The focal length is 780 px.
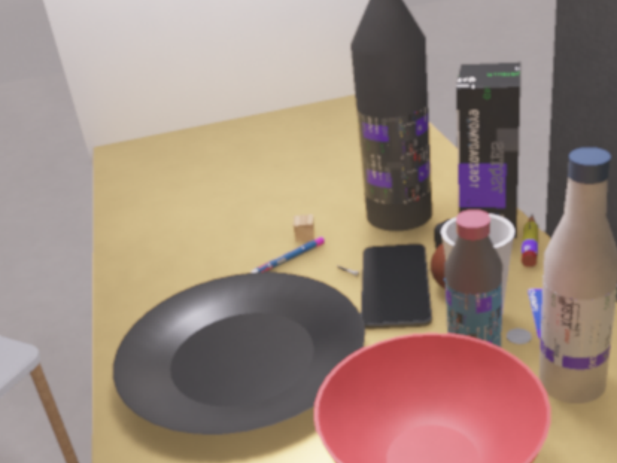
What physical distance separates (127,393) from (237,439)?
12.3 centimetres

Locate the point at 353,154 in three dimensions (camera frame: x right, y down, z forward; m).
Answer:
(0.070, -0.120, 1.208)

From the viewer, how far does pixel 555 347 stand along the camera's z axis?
0.68 m

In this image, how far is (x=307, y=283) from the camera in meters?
0.88

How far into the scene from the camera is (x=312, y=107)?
4.579ft

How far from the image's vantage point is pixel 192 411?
73.3 cm

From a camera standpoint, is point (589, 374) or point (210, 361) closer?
point (589, 374)

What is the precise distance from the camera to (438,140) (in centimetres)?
121.3

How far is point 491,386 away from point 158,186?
0.67m

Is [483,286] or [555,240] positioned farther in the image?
[483,286]

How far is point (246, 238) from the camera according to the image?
3.352 ft

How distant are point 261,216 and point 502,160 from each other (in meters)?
0.34

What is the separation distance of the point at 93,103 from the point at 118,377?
68.5cm

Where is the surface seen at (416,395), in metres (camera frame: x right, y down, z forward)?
(0.098, 0.149, 0.704)

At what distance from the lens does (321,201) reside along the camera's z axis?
3.563ft

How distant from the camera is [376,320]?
82.3cm

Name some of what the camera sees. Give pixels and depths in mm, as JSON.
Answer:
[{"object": "plate", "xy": [236, 352], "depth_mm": 812}, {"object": "phone", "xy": [395, 286], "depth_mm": 873}, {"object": "bottle", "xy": [392, 109], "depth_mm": 908}, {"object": "box", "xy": [489, 139], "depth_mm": 886}]

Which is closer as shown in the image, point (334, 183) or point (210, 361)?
point (210, 361)
